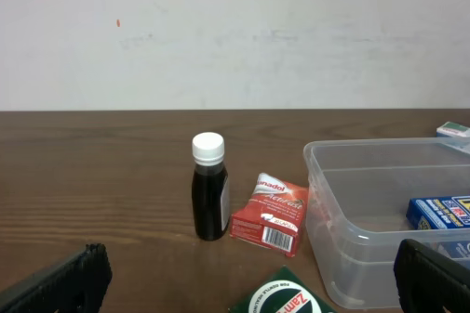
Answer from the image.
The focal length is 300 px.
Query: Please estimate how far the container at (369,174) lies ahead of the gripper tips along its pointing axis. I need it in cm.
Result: 20.4 cm.
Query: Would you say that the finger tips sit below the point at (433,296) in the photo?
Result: No.
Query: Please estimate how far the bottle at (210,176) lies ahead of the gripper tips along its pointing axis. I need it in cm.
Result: 17.3 cm.
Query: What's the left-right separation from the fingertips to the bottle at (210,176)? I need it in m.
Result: 0.031 m left.
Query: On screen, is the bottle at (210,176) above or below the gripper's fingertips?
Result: Above.
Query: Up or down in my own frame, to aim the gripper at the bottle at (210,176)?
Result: Down.
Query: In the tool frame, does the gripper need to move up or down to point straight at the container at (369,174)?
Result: Down.
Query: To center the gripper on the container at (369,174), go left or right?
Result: Right.
